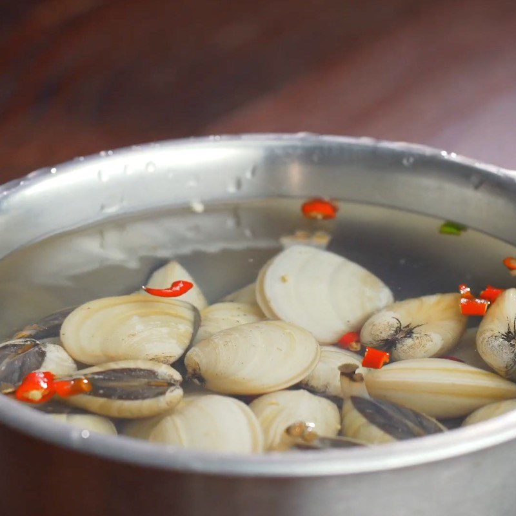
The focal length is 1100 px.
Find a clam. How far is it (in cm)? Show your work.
Position in the image: (129, 329)
Edge pixels: (60, 335), (197, 324)
Apparent span = sqrt((197 - 60)**2 + (335 - 324)**2) = 137 px
True span ~ 5.3 cm
Distance = focal length * true span / apparent span = 1100 * 5.3 / 137 = 42.6 cm
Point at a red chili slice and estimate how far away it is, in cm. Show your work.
Position in the image: (171, 289)
Edge pixels: (146, 291), (193, 286)
Apparent span = sqrt((193 - 146)**2 + (291 - 286)**2) = 47 px
True span ~ 2.0 cm
Distance = focal length * true span / apparent span = 1100 * 2.0 / 47 = 46.8 cm
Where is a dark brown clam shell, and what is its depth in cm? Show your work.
Position in the image: (396, 418)
Edge pixels: (351, 402), (443, 431)
Apparent span = sqrt((443 - 351)**2 + (431 - 402)**2) = 96 px
True span ~ 3.3 cm
Distance = focal length * true span / apparent span = 1100 * 3.3 / 96 = 37.8 cm
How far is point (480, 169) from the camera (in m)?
0.514
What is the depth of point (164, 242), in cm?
52.2
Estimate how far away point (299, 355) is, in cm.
40.5
